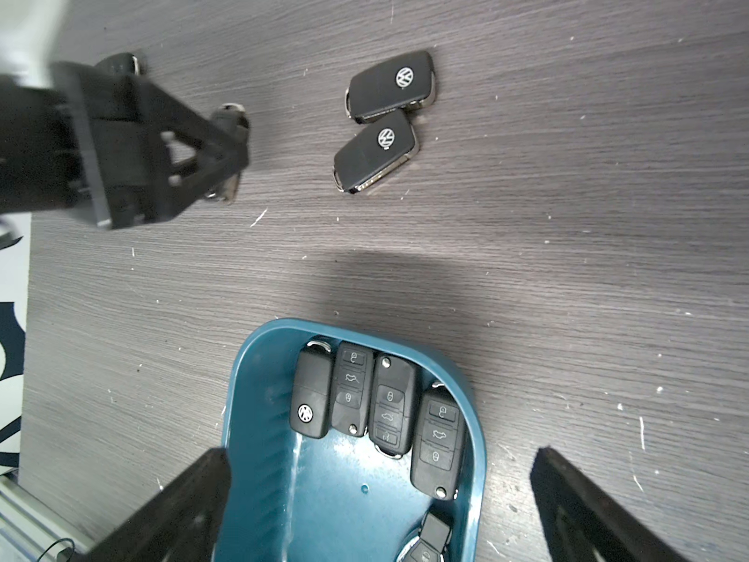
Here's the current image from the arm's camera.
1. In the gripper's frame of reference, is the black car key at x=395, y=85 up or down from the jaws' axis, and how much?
10.5 cm up.
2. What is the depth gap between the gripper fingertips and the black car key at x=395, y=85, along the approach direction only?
About 19.5 cm.
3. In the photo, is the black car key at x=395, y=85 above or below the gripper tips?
Above.
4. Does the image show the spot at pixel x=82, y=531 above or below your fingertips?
Below.
